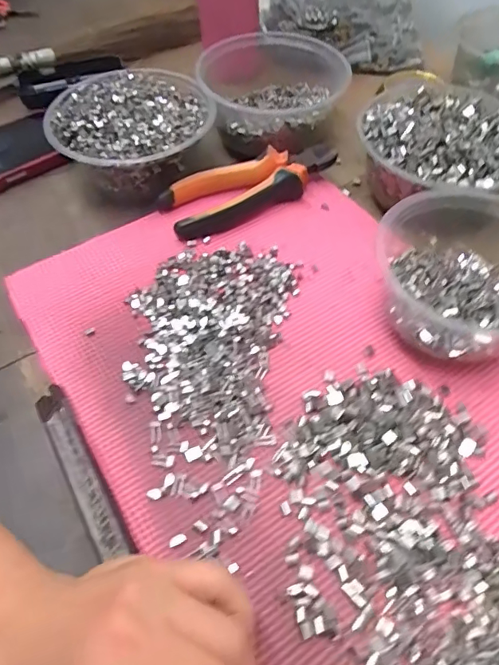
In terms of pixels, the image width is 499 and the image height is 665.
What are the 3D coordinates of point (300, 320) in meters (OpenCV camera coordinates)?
(0.035, -0.008, 0.332)

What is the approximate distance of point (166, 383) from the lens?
0.298 meters

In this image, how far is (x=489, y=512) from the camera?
258mm

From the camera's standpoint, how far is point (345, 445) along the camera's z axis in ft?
0.900

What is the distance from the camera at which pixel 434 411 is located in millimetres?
285

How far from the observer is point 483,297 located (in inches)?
12.01

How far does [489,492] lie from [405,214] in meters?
0.172

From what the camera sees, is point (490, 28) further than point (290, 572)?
Yes

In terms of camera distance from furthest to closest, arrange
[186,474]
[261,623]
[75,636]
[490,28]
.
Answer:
1. [490,28]
2. [186,474]
3. [261,623]
4. [75,636]

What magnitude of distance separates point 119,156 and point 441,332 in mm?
263

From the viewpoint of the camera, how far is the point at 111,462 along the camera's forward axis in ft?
0.902

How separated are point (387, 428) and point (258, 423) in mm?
74

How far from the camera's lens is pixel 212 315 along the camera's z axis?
0.325 m

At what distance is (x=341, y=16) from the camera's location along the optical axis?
0.508 metres

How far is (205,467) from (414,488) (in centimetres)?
11.6

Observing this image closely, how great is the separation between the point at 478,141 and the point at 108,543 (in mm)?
397

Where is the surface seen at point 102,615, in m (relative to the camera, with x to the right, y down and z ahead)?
(-0.054, 0.105, 0.178)

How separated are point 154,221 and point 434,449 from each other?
0.265 m

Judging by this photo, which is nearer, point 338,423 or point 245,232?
point 338,423

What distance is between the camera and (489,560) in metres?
0.242

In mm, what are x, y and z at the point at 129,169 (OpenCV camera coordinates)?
(-94, -127, 375)

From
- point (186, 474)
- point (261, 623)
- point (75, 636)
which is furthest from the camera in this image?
point (186, 474)

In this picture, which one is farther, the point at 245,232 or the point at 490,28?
the point at 490,28
